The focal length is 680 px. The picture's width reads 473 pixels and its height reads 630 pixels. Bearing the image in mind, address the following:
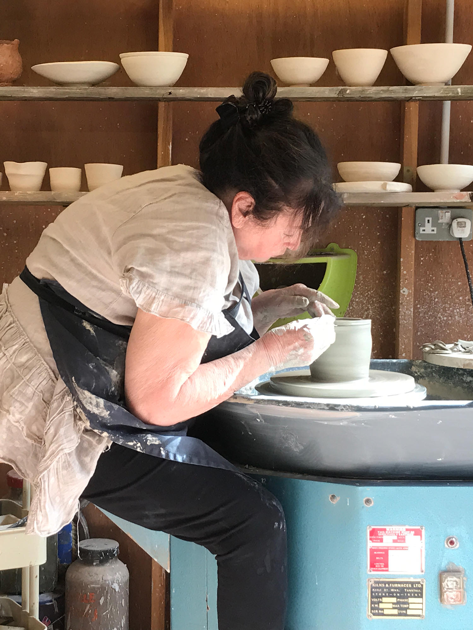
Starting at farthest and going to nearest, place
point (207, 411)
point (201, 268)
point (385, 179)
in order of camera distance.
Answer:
point (385, 179)
point (207, 411)
point (201, 268)

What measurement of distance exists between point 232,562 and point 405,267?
4.62 ft

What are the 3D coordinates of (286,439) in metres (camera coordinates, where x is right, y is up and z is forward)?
(0.08, -0.21, 1.13)

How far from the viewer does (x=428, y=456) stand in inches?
43.4

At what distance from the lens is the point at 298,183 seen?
1.15 meters

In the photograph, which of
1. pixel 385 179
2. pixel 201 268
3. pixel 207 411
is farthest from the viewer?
pixel 385 179

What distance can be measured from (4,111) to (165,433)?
1.69m

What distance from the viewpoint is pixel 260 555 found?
113cm

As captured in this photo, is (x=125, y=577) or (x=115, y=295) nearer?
(x=115, y=295)

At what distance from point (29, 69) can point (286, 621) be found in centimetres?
201

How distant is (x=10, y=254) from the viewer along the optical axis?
7.97 ft

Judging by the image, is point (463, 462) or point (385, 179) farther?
point (385, 179)

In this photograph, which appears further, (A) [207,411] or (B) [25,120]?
(B) [25,120]

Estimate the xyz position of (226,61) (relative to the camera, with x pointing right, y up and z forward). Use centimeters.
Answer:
(-3, 88, 235)

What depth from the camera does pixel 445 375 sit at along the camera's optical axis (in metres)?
1.60

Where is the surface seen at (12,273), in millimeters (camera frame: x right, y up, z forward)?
(-804, 150, 2436)

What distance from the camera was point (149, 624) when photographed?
2428mm

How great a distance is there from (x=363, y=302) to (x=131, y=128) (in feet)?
3.34

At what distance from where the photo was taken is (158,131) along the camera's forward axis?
2.31 metres

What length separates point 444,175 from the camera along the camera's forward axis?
206cm

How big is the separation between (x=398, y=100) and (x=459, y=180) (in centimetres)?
35

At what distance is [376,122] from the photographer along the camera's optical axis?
2.35 m

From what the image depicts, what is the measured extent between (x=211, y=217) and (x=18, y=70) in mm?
1404
